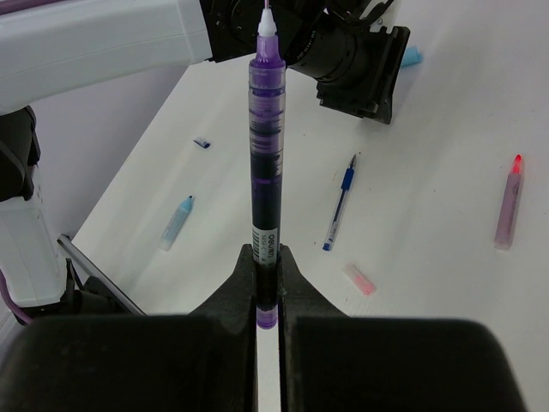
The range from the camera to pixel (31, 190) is 32 centimetres.
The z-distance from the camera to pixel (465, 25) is 46 centimetres.
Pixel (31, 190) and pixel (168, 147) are 39 centimetres apart.
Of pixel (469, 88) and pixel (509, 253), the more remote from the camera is pixel (469, 88).
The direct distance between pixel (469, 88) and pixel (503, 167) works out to 12 centimetres.
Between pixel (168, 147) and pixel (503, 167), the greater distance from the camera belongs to pixel (168, 147).
